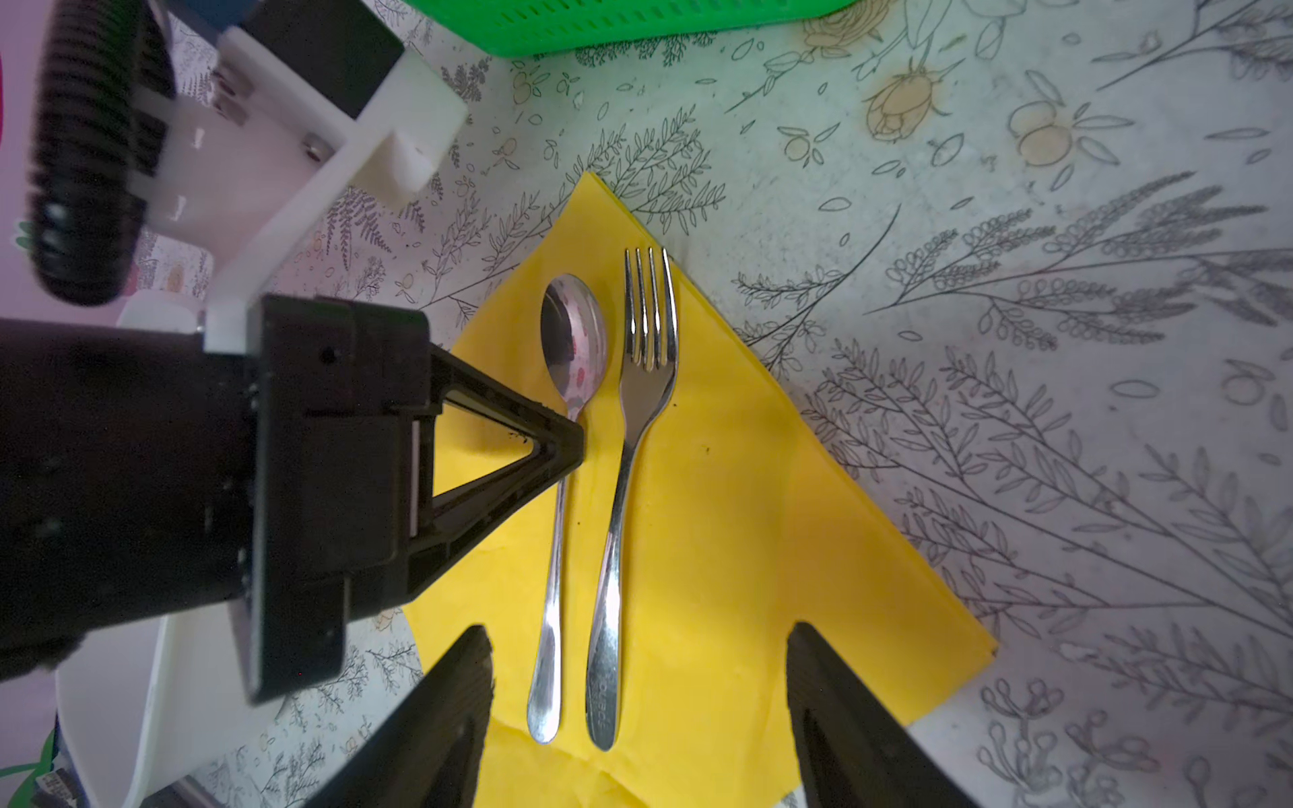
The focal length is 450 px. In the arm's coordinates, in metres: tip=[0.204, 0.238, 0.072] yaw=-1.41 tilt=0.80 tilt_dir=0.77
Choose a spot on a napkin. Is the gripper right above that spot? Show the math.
Napkin: at (761, 543)
Where the gripper would land: (725, 589)
Gap right in the image: about 0.012 m
Gap up in the image: about 0.014 m
Image right, in the arm's axes = (cos(yaw), sin(yaw)) = (cos(-1.41), sin(-1.41)) = (0.160, -0.987)
Image up, in the arm's axes = (-sin(yaw), cos(yaw)) = (0.987, 0.160)
Move = gap right * image right + gap up * image up = 0.012 * (0.160, -0.987) + 0.014 * (0.987, 0.160) = (0.016, -0.010) m
Target = tip + move = (0.204, 0.238) + (0.016, -0.010) = (0.220, 0.228) m
Length of the move = sqrt(0.016^2 + (-0.010)^2) = 0.019 m
Lined up (within 0.02 m)? 0.019 < 0.02, so yes
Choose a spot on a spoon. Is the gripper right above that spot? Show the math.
Spoon: at (572, 329)
Where the gripper would land: (725, 589)
Gap right in the image: about -0.046 m
Gap up in the image: about 0.081 m
Image right, in the arm's axes = (cos(yaw), sin(yaw)) = (cos(-1.41), sin(-1.41)) = (0.160, -0.987)
Image up, in the arm's axes = (-sin(yaw), cos(yaw)) = (0.987, 0.160)
Move = gap right * image right + gap up * image up = -0.046 * (0.160, -0.987) + 0.081 * (0.987, 0.160) = (0.073, 0.058) m
Target = tip + move = (0.204, 0.238) + (0.073, 0.058) = (0.277, 0.296) m
Length of the move = sqrt(0.073^2 + 0.058^2) = 0.093 m
Lined up (within 0.02 m)? 0.093 >= 0.02, so no
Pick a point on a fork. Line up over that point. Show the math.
Fork: at (648, 374)
Where the gripper would land: (725, 589)
Gap right in the image: about -0.026 m
Gap up in the image: about 0.067 m
Image right, in the arm's axes = (cos(yaw), sin(yaw)) = (cos(-1.41), sin(-1.41)) = (0.160, -0.987)
Image up, in the arm's axes = (-sin(yaw), cos(yaw)) = (0.987, 0.160)
Move = gap right * image right + gap up * image up = -0.026 * (0.160, -0.987) + 0.067 * (0.987, 0.160) = (0.062, 0.036) m
Target = tip + move = (0.204, 0.238) + (0.062, 0.036) = (0.266, 0.274) m
Length of the move = sqrt(0.062^2 + 0.036^2) = 0.072 m
Already lined up (within 0.02 m)? 0.072 >= 0.02, so no
